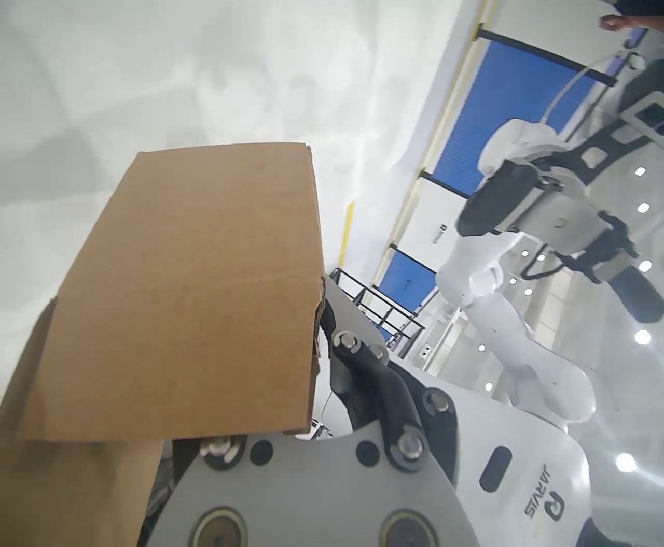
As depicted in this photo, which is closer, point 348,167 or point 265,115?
point 265,115

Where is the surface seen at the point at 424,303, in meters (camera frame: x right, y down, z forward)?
(2.112, 0.493, 4.878)

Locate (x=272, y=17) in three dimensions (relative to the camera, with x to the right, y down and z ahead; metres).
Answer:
(-0.034, -0.197, 0.174)

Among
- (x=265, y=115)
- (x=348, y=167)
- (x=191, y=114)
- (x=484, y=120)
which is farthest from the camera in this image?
(x=484, y=120)

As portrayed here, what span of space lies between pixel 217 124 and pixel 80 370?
20.5 centimetres

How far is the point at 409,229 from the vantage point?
4076 mm

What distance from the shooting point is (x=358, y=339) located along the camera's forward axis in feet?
0.30

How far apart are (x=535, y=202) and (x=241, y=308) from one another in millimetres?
225

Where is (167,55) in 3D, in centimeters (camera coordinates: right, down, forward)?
(-9.1, -13.7, 14.1)

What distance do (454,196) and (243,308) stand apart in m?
3.86

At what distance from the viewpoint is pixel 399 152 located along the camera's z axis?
0.58 meters

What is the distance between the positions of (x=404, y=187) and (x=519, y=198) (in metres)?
3.23

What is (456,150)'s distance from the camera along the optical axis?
2.84 meters

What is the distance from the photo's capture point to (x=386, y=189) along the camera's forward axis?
2570 millimetres

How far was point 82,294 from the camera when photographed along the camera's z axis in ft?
0.21

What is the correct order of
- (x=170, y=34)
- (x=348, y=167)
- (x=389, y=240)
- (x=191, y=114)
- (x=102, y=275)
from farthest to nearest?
(x=389, y=240) > (x=348, y=167) > (x=191, y=114) > (x=170, y=34) > (x=102, y=275)

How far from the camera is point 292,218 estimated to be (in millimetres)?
79

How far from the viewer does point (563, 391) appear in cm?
42.9

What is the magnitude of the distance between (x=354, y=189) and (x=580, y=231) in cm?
37.1

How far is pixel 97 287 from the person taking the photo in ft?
0.21

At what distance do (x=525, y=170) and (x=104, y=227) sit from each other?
0.711 ft

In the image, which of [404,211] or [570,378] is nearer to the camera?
[570,378]
